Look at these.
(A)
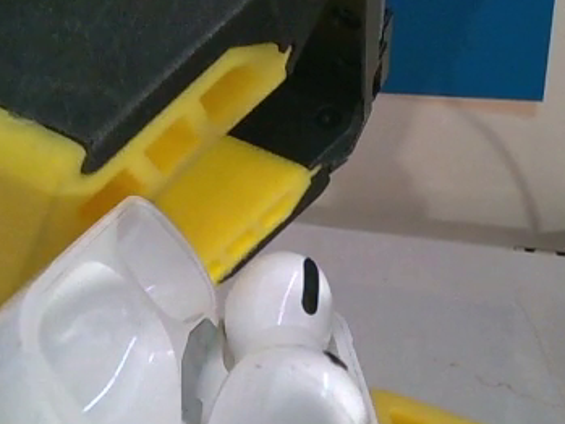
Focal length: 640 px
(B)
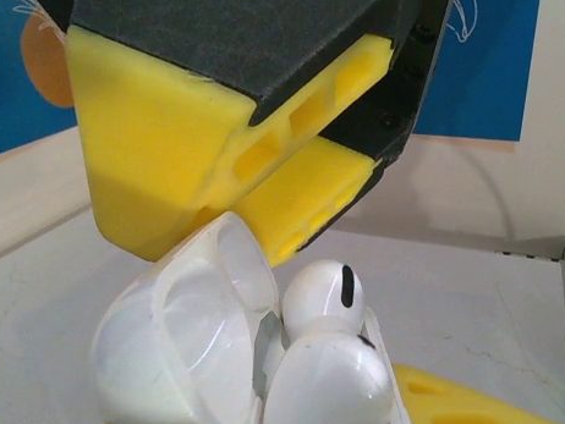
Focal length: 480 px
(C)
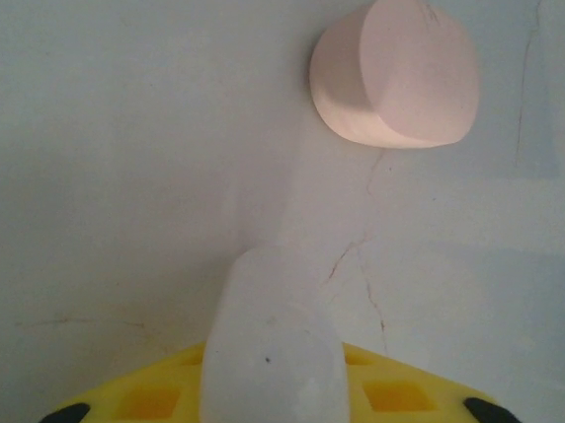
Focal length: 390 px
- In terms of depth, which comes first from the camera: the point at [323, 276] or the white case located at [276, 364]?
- The white case located at [276, 364].
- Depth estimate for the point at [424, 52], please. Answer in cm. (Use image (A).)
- 64.2 centimetres.
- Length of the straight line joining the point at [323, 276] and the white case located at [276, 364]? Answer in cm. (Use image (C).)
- 7.2 centimetres.
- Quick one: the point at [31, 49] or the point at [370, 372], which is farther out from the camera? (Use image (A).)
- The point at [370, 372].
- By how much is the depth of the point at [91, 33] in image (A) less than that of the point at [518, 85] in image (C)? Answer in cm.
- 12.0 centimetres.
